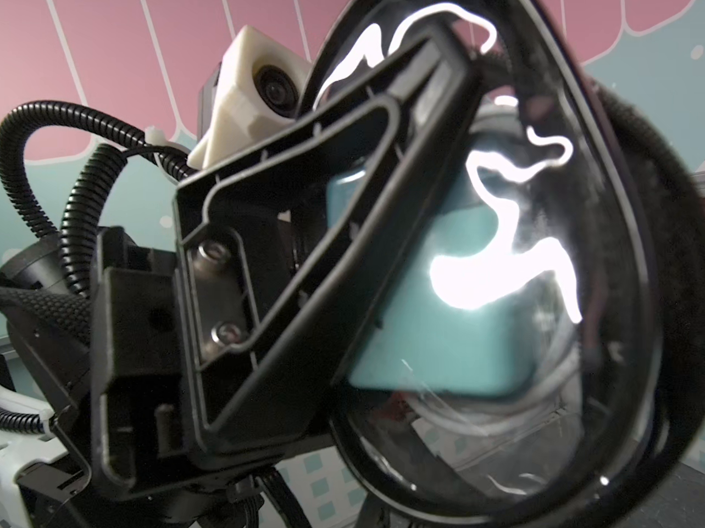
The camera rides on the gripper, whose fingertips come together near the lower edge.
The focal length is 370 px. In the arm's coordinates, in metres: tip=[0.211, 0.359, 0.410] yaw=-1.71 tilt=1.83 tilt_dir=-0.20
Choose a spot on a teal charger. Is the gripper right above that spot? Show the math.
Teal charger: pixel (440, 331)
Spot straight below the gripper: (402, 518)
Gap right in the image: about 0.017 m
Gap up in the image: about -0.017 m (as if seen from straight overhead; perspective puts the point's pixel above the landing spot)
Image right, in the arm's axes = (cos(yaw), sin(yaw)) = (cos(-1.71), sin(-1.71)) = (-0.139, -0.990)
Image up, in the arm's axes = (-sin(yaw), cos(yaw)) = (0.990, -0.139)
Move = gap right * image right + gap up * image up = 0.017 * (-0.139, -0.990) + (-0.017) * (0.990, -0.139) = (-0.019, -0.014) m
Goal = tip + move = (0.211, 0.359) + (-0.019, -0.014) = (0.192, 0.345) m
Length of the move = sqrt((-0.019)^2 + (-0.014)^2) = 0.024 m
Lined up (within 0.02 m)? 0.024 >= 0.02, so no
